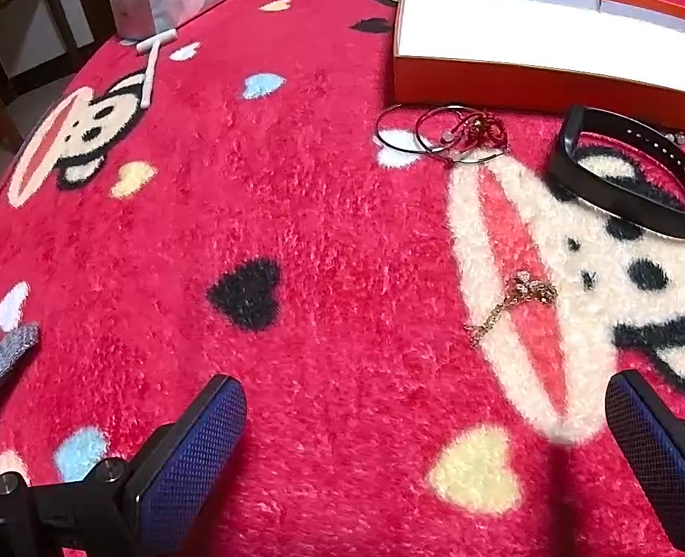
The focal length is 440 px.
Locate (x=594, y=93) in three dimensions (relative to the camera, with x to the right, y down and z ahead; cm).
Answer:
(14.0, -10.5, 20.1)

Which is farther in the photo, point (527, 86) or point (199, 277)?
point (527, 86)

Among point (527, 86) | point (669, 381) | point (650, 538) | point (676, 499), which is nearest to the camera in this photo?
point (676, 499)

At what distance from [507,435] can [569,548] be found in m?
0.046

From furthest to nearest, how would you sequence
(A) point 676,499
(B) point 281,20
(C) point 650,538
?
(B) point 281,20 → (C) point 650,538 → (A) point 676,499

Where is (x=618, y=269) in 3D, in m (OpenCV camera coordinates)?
(0.116, -0.002, 0.158)

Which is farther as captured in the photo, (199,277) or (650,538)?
(199,277)

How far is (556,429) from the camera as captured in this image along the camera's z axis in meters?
0.129

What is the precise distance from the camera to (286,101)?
25.4cm

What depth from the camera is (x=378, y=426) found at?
5.57 inches

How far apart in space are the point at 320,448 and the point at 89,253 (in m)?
0.161

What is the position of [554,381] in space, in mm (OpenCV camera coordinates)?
(74, 38, 138)

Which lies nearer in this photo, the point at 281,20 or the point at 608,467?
the point at 608,467

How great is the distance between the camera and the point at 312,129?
0.765 feet

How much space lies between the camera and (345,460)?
13.7 centimetres

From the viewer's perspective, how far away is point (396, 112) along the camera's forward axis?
0.771 feet

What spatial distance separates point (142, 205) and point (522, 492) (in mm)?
222

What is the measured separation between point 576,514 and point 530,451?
0.028 m

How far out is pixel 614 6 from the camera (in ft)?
0.956

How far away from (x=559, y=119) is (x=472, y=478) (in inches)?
7.89

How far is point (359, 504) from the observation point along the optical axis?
12.8 centimetres

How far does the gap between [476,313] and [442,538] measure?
83mm

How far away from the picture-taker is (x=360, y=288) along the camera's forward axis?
172mm
